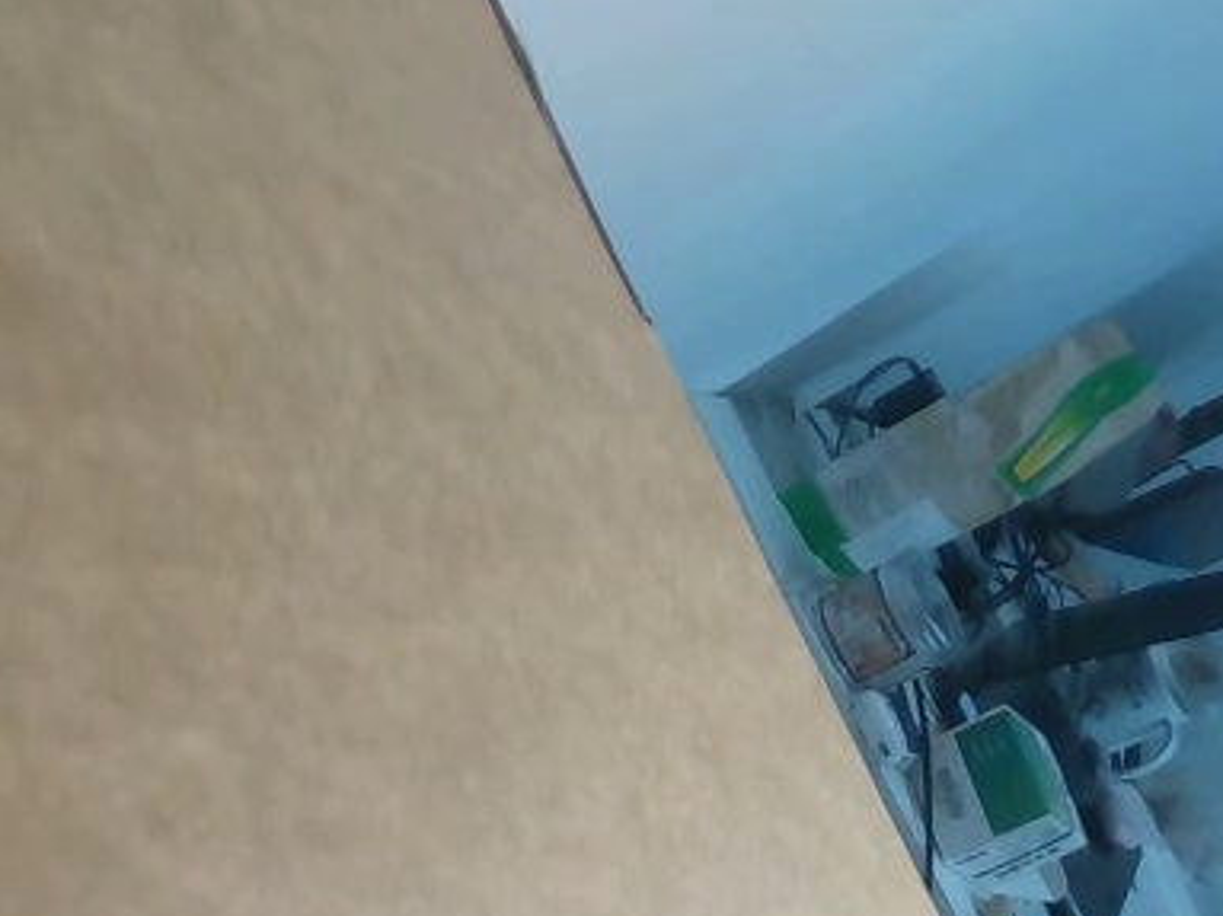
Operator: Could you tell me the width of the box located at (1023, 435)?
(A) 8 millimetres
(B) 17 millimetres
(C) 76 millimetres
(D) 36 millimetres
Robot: C
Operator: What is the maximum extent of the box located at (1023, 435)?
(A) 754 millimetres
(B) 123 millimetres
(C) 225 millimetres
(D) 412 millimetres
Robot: C
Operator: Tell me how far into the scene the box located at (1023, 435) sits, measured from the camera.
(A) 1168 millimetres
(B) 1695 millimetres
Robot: A
